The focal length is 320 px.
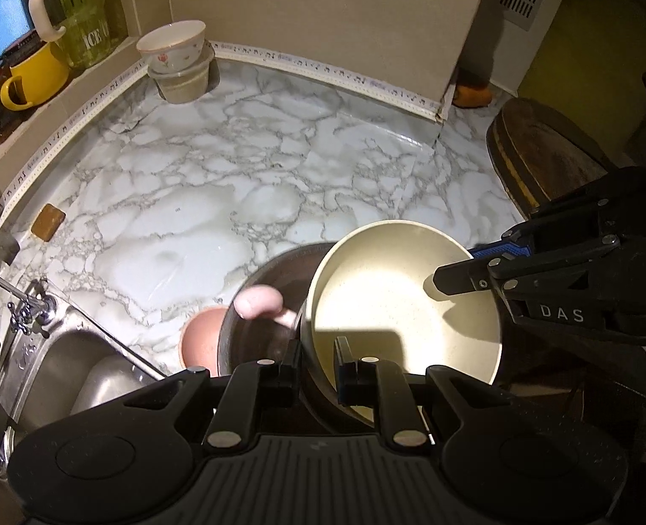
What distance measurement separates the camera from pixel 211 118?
1.434ft

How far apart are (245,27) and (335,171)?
0.293m

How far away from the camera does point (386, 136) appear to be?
44.9 centimetres

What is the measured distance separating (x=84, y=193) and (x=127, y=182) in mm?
75

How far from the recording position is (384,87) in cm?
40.7

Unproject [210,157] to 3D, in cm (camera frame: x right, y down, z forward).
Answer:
(-15.3, -14.4, 39.8)

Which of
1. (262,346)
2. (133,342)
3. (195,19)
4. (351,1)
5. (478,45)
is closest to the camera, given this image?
(262,346)

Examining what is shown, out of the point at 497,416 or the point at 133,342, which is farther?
the point at 133,342

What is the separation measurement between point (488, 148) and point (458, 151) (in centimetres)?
7.3

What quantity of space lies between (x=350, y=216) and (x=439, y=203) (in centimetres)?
12.9

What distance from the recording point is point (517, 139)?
15.88 inches

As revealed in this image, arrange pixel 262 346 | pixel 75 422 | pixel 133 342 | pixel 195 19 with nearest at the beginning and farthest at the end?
1. pixel 75 422
2. pixel 262 346
3. pixel 133 342
4. pixel 195 19

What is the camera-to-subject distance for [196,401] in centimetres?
7.6

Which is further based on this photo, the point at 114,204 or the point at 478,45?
the point at 478,45

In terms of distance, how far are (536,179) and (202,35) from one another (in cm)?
53.5

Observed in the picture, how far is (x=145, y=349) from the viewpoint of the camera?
280mm

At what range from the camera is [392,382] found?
0.281 feet

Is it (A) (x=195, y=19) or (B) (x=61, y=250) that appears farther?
(A) (x=195, y=19)

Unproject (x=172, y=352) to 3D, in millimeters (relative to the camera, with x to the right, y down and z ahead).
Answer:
(-151, 90, 282)

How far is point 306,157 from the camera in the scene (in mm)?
411

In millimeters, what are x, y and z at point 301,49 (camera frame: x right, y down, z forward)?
(-31, -323, 403)

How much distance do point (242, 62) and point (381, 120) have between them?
0.250 meters

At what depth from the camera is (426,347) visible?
201 mm
